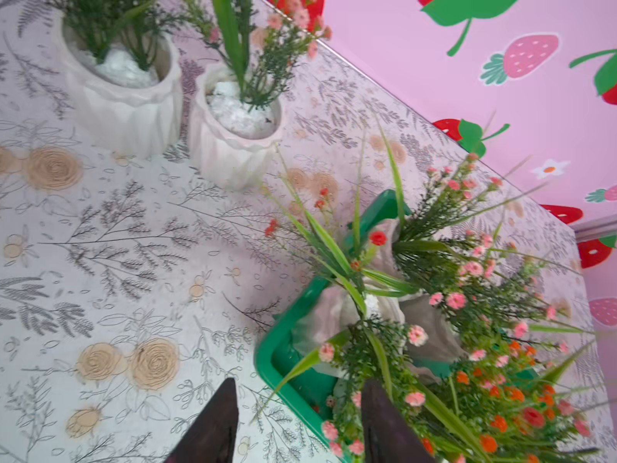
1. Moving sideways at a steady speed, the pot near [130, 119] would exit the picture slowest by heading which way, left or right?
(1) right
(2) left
1
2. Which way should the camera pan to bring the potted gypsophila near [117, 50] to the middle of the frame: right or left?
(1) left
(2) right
1
